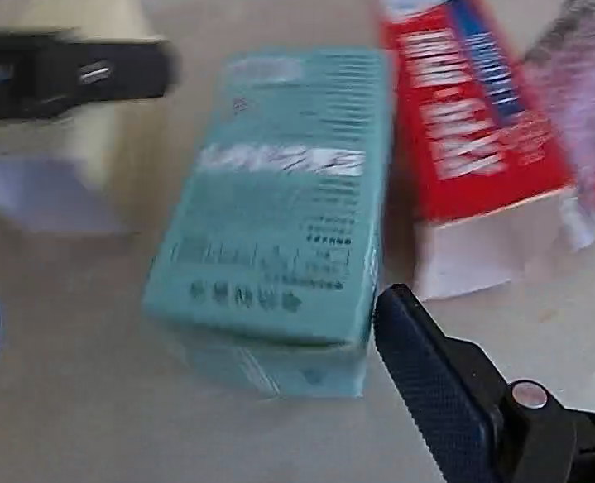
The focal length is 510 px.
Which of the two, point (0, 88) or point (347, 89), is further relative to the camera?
point (347, 89)

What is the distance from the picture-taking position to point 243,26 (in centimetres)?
23.0

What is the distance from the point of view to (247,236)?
0.364ft

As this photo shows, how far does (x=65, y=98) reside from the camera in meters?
0.098

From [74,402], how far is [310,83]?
120mm

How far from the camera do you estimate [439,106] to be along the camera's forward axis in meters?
0.128

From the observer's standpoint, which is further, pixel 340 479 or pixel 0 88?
pixel 340 479

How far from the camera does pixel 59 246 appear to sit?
173mm

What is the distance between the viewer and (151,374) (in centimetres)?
14.8

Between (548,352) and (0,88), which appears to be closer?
(0,88)

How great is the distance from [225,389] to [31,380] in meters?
0.065

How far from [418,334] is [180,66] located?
6.85 inches

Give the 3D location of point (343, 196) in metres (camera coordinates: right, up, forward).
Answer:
(0.010, 0.010, 0.113)

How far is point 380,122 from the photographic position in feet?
0.408

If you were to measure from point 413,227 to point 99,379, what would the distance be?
11.2cm

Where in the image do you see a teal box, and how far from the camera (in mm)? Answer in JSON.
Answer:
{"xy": [280, 204], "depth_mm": 114}

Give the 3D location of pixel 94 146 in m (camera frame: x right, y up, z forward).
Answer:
(-0.060, 0.028, 0.141)

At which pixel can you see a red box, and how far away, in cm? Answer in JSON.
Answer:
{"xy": [454, 97], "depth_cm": 12.9}

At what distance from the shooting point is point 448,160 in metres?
0.120

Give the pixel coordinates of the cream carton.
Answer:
[98,22]
